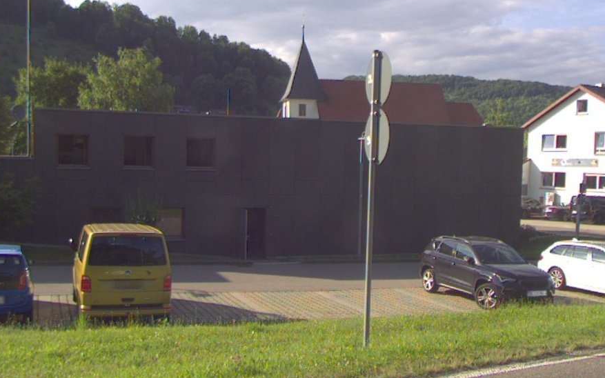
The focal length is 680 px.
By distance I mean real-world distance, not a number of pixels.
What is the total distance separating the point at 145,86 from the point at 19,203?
1722 inches

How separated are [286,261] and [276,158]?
18.4 feet

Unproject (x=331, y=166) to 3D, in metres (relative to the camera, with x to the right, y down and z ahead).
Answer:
(1.21, -0.92, 29.67)

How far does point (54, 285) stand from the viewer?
17.4m

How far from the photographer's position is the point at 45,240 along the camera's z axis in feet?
83.2

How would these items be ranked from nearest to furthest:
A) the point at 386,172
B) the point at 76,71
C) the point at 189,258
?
the point at 189,258, the point at 386,172, the point at 76,71

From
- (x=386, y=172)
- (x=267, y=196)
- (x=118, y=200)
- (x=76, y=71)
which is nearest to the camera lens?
(x=118, y=200)

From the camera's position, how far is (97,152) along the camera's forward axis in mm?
25917

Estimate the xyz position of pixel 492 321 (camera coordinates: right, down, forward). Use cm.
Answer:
(249, 169, 916)

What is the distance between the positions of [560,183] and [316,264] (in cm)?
3959

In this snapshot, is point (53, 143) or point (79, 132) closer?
point (53, 143)

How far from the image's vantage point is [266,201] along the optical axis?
28594 mm

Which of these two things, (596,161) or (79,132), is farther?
(596,161)

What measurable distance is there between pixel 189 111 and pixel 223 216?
14.4ft

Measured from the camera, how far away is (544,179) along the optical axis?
5904 centimetres

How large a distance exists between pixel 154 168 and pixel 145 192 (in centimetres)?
99

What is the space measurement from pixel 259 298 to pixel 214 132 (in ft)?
39.5

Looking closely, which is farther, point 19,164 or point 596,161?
point 596,161

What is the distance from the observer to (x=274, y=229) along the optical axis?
28.9 meters

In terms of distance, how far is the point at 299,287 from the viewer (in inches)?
742

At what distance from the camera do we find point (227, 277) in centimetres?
2019

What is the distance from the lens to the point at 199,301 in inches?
640

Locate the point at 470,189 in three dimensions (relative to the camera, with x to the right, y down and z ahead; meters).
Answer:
(7.81, 0.02, 32.47)
